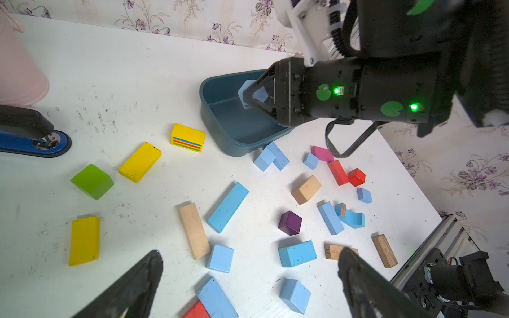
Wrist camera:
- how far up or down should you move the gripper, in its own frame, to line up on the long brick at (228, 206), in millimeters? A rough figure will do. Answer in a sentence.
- It's 124 mm down.
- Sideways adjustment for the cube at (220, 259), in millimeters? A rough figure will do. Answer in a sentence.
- It comes to 44 mm left.
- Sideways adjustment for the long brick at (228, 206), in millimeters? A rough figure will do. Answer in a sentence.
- It comes to 40 mm left.
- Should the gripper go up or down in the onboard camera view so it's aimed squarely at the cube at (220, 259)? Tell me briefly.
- Down, in the image.
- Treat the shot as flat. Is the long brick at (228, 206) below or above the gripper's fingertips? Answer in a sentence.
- In the shot, the long brick at (228, 206) is above the gripper's fingertips.
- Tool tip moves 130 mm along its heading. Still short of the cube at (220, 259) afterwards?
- nope
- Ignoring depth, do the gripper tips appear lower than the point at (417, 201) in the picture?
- Yep.
